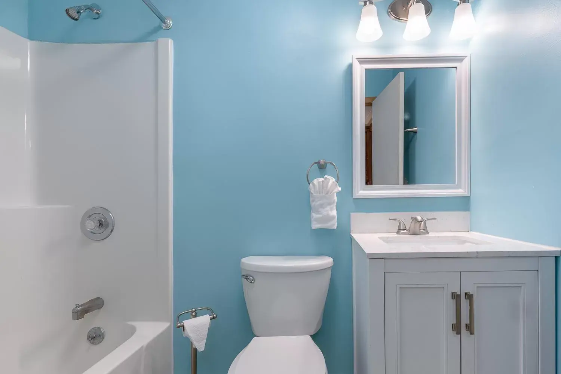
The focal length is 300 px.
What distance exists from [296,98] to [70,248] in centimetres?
138

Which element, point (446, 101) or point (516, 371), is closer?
point (516, 371)

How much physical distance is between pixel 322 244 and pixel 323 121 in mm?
625

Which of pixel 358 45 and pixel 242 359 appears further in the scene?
pixel 358 45

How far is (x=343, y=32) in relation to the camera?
5.04ft

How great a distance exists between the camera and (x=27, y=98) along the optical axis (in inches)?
60.7

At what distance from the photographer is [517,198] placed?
1.21m

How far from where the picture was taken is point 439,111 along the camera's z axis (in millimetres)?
1548

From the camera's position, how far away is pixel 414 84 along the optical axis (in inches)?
60.4

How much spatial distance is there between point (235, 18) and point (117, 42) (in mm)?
632

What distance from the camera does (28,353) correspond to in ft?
4.44

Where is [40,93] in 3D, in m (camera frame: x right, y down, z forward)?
(-1.24, -0.48, 1.56)

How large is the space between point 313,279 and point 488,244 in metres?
0.73

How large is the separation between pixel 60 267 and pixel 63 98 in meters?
0.86

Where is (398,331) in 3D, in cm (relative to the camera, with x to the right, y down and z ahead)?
(42, 51, 107)

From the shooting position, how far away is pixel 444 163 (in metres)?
1.54

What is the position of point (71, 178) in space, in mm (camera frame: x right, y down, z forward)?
(-1079, -45, 1559)

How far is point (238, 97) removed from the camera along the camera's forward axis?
1.54m

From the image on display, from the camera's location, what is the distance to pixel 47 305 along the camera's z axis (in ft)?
4.74

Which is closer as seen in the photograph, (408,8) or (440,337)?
(440,337)

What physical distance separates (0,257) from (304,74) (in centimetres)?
162
